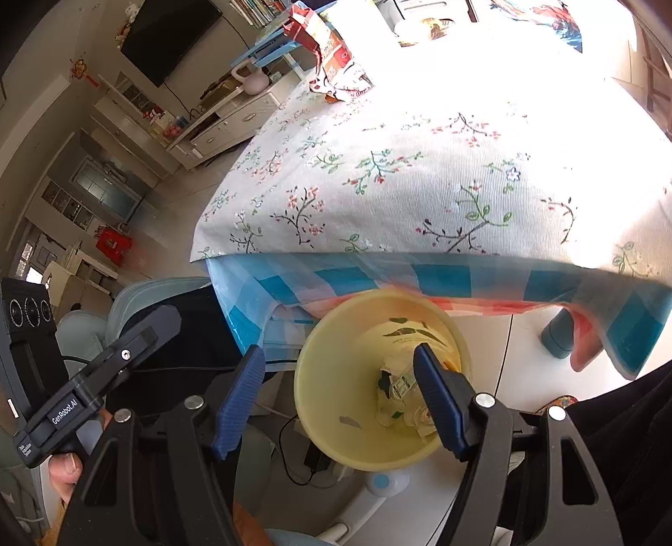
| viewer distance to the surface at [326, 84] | 0.24 m |
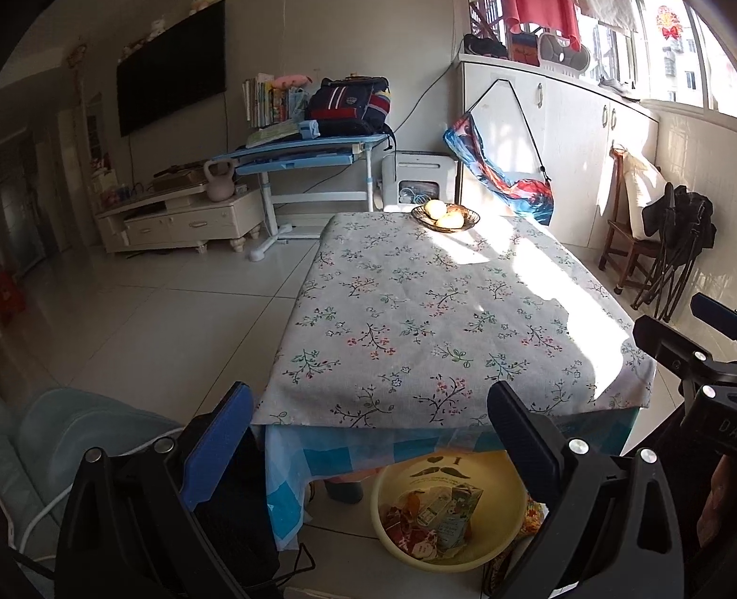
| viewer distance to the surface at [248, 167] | 1.16 m |
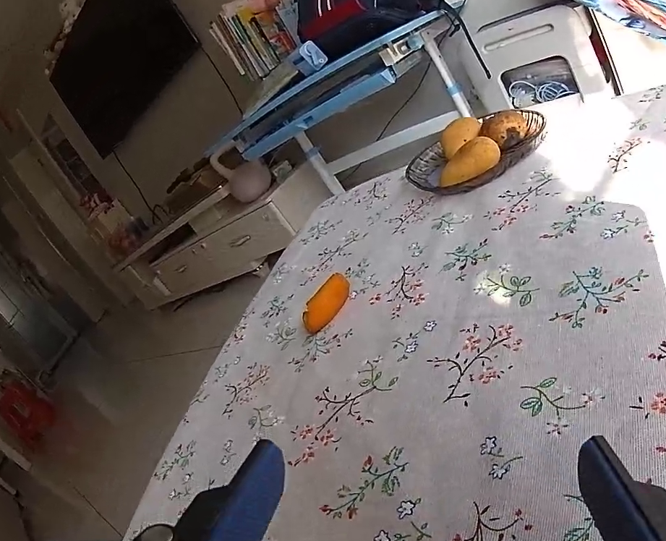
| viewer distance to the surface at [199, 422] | 0.35 m |
